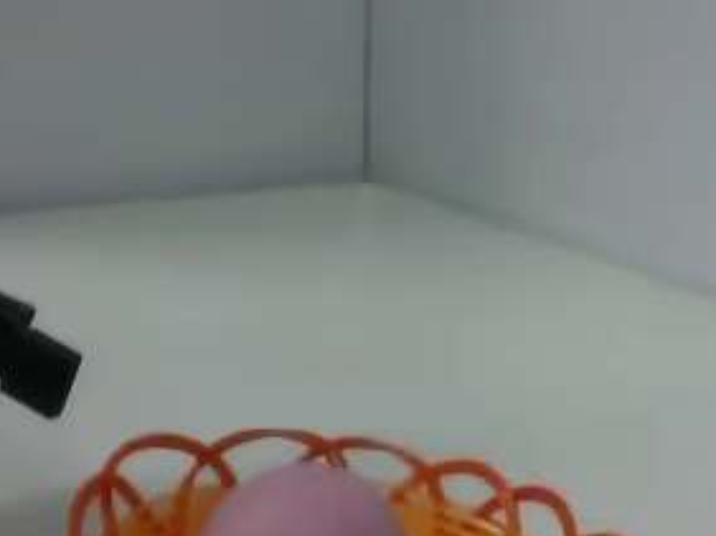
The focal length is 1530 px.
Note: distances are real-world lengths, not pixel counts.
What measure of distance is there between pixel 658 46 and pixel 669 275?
11.3cm

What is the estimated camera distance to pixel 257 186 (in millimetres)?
968

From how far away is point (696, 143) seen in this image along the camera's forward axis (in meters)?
0.736

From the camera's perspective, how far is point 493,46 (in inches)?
34.23

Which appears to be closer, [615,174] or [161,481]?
[161,481]

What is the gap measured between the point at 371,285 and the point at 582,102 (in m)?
0.157

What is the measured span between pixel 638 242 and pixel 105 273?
268 mm

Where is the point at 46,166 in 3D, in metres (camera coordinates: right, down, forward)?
(-0.182, -0.059, 0.893)

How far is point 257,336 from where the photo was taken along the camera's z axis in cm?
66.0

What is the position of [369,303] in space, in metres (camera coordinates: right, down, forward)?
(0.005, 0.016, 0.714)

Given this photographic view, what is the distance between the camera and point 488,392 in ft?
1.954

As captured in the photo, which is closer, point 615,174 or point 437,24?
point 615,174

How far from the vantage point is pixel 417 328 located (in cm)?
67.8

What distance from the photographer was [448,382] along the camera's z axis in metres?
0.608

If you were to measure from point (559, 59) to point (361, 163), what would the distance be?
0.713 feet

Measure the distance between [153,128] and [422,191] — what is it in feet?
0.558

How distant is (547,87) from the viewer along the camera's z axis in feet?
2.723

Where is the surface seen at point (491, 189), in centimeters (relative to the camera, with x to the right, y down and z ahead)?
(7.7, -4.5, 88.6)

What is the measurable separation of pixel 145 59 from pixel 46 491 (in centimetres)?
46.1

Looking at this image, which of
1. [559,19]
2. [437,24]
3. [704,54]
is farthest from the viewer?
[437,24]

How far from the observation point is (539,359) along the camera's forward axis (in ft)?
2.089

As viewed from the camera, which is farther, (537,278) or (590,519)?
(537,278)

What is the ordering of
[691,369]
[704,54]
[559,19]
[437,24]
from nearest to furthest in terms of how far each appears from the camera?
[691,369] → [704,54] → [559,19] → [437,24]
